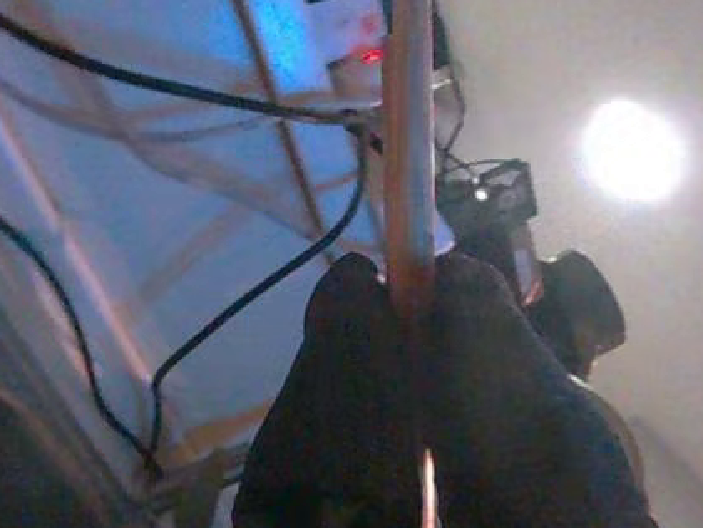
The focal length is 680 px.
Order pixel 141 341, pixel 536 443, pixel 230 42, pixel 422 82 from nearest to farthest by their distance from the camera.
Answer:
1. pixel 536 443
2. pixel 422 82
3. pixel 230 42
4. pixel 141 341

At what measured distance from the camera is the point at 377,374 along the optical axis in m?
0.07

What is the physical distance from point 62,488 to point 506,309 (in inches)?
16.63

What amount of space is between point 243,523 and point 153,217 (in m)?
0.42

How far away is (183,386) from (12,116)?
239 millimetres

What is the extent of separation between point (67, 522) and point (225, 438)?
0.13 meters

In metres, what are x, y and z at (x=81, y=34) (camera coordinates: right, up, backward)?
(-0.155, 0.132, -0.385)

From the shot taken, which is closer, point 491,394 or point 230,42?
point 491,394

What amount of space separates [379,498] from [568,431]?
1.9 cm

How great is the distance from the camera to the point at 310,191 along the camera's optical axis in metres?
0.47

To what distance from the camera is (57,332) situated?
1.468 feet

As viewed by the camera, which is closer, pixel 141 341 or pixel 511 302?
pixel 511 302

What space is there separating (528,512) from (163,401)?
1.649 feet

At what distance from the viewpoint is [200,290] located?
0.50 metres

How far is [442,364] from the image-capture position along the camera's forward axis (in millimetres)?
76

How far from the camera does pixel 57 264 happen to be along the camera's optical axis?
45.5cm

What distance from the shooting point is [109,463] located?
46.2 centimetres

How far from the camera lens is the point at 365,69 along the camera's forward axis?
1.422 feet

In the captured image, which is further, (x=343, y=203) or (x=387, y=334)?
(x=343, y=203)

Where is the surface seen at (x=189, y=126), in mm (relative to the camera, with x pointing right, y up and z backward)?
(-102, 87, -429)

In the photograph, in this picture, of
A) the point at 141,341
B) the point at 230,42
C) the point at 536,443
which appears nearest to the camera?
the point at 536,443

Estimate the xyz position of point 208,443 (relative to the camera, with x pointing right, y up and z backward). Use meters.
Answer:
(-0.111, -0.139, -0.533)

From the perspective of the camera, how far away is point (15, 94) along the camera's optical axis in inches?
15.60
